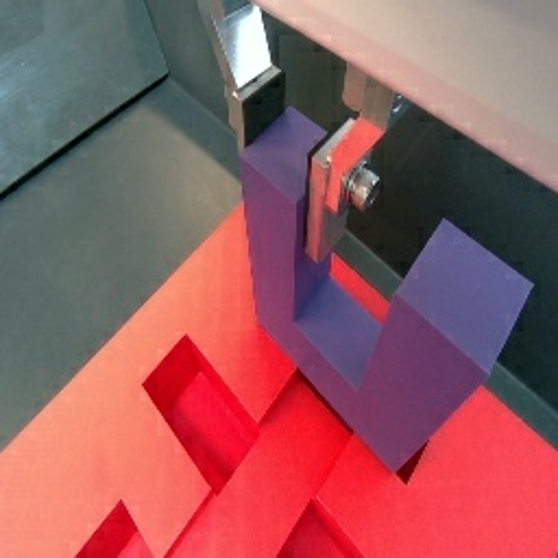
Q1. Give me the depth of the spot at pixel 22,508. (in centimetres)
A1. Around 17.0 cm.

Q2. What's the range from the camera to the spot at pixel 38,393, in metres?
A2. Around 0.251 m.

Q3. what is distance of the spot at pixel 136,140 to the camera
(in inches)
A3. Around 14.4 in.

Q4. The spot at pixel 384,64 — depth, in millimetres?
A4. Around 71 mm.

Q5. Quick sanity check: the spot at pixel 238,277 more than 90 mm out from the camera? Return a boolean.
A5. True

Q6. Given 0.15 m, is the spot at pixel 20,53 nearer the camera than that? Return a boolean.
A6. False

